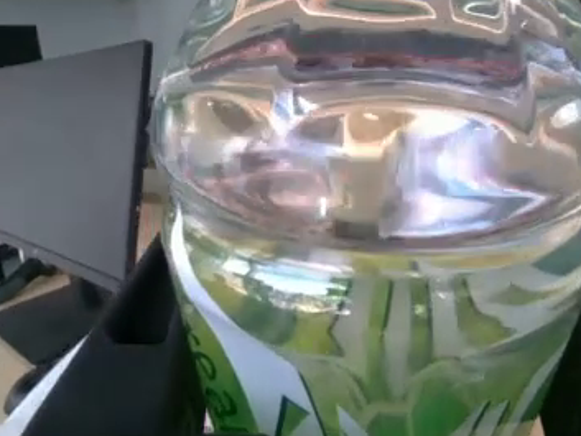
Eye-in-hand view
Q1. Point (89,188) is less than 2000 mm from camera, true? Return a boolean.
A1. True

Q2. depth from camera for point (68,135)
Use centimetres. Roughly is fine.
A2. 71 cm

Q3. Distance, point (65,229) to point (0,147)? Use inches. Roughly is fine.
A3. 12 in

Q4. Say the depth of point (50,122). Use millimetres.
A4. 754 mm

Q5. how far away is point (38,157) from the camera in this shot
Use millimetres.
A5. 777 mm

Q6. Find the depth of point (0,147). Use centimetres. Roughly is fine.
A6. 90 cm

